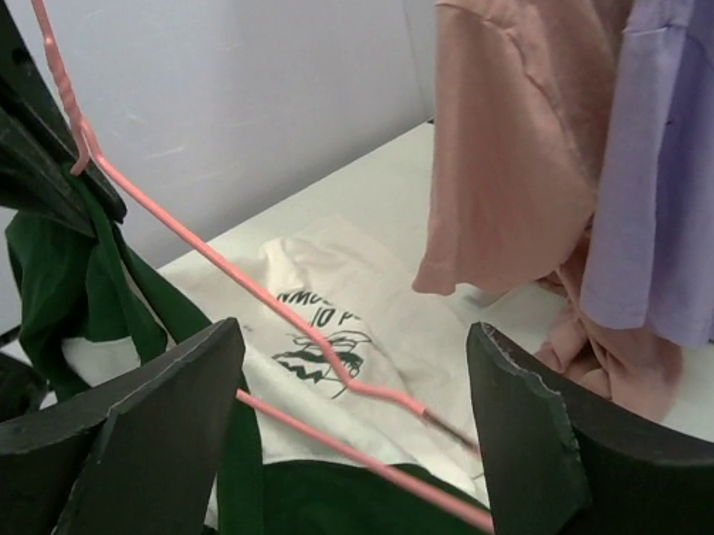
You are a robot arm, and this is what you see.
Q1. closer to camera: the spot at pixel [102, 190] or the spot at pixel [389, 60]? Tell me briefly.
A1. The nearer one is the spot at pixel [102, 190].

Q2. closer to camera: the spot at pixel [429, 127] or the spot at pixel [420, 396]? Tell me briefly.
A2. The nearer one is the spot at pixel [420, 396].

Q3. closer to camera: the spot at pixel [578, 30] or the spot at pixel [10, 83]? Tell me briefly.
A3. The nearer one is the spot at pixel [10, 83].

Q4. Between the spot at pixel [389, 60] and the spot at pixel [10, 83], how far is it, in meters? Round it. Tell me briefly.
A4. My estimate is 0.82 metres.

